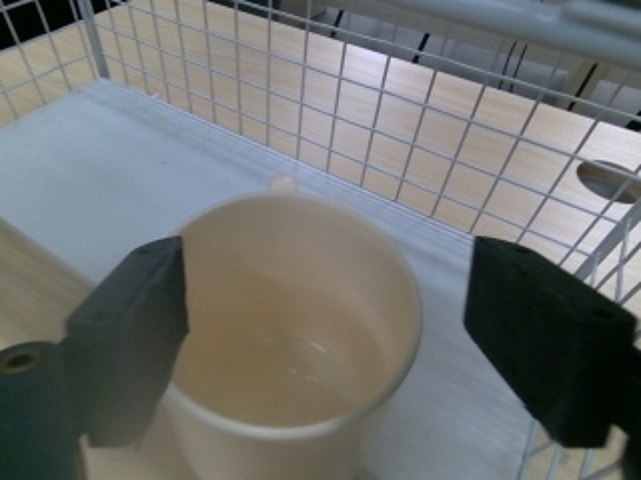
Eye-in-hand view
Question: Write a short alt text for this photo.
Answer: Gripper over a cream mug in a wire basket

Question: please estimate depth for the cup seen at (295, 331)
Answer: 7.8 inches

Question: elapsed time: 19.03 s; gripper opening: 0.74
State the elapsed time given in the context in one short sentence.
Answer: The elapsed time is 19.03 s.

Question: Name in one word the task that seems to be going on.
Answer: Grasping

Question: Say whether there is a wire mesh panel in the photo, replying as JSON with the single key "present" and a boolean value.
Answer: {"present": true}

